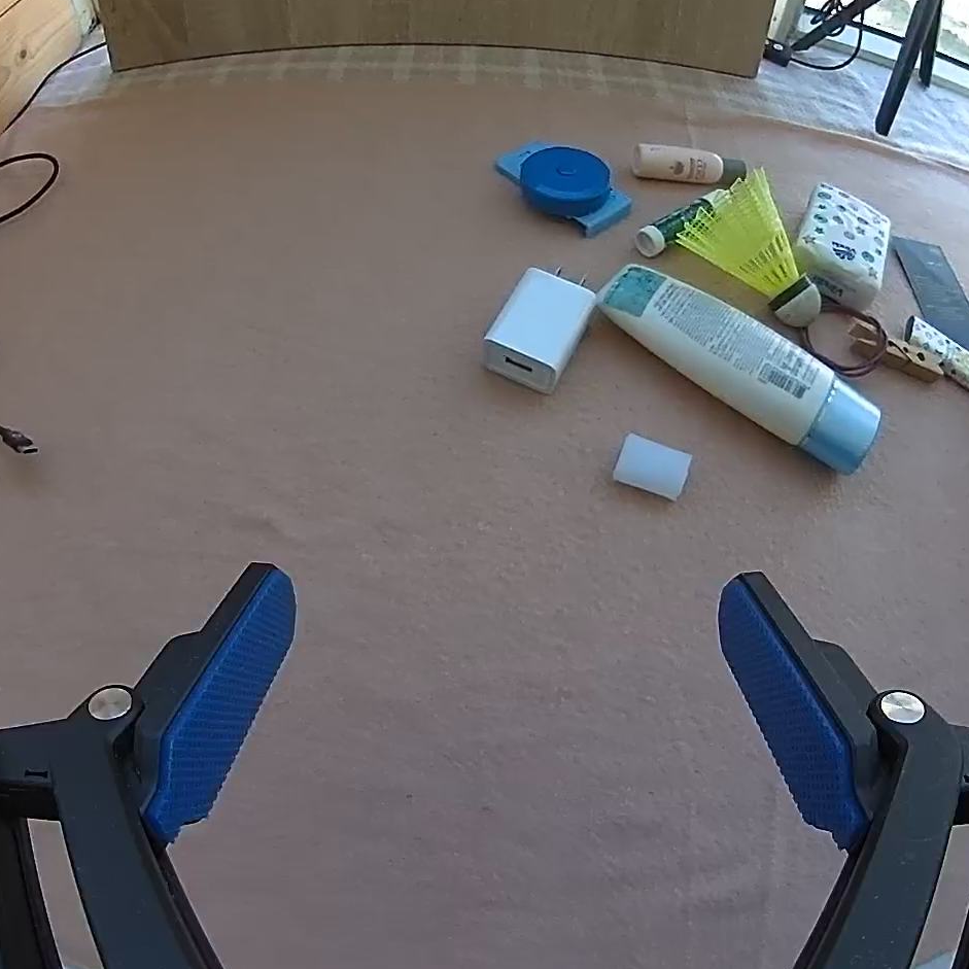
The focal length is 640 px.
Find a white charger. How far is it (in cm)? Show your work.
Position in the image: (534, 335)
Opposite edges: (511, 379), (563, 277)
Apparent size = √((563 - 511)² + (379 - 277)²) = 114 px
True size ≈ 5.2 cm
Distance from the camera = focal length × true size / apparent size = 640 × 5.2 / 114 = 29.2 cm
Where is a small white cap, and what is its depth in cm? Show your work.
Position in the image: (649, 465)
Opposite edges: (619, 455), (685, 479)
Apparent size = √((685 - 619)² + (479 - 455)²) = 70 px
True size ≈ 2.9 cm
Distance from the camera = focal length × true size / apparent size = 640 × 2.9 / 70 = 26.5 cm
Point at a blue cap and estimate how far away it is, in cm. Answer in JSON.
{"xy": [843, 427], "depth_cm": 24.8}
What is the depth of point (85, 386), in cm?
26.4
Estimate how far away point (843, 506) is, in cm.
25.8
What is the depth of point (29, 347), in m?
0.272
